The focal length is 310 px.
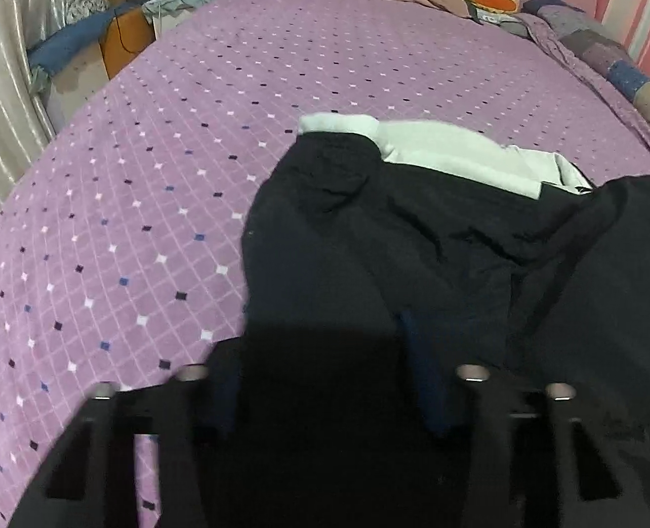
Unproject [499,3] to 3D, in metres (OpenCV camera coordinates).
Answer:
(0.793, -1.150, 0.866)

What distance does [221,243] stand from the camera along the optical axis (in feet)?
0.78

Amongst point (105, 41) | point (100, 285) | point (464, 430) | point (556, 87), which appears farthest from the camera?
point (105, 41)

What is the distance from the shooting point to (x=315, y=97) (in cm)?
36.6

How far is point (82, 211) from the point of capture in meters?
0.24

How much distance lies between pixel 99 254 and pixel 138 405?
0.703 ft

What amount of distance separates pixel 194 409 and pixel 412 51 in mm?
669

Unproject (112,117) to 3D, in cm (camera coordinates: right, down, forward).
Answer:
(-30.0, -19.7, 32.7)

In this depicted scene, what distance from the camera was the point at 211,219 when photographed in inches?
9.82

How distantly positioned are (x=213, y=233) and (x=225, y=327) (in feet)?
0.27

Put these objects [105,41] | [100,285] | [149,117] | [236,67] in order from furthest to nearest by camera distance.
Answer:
1. [105,41]
2. [236,67]
3. [149,117]
4. [100,285]

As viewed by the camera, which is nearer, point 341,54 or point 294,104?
point 294,104

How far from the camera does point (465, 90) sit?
0.44 m

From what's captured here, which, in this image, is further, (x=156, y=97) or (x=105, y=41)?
(x=105, y=41)

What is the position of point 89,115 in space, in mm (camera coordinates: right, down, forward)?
(-360, -214, 333)

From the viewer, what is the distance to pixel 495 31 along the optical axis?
819mm

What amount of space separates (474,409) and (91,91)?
1.65 meters

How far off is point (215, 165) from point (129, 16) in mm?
1421

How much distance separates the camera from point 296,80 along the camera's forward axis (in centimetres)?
38.9

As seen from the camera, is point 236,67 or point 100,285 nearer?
point 100,285

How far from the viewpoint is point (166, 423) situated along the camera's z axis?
62mm

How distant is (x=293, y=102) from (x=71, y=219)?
11.66 inches

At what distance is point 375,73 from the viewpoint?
42.4 centimetres
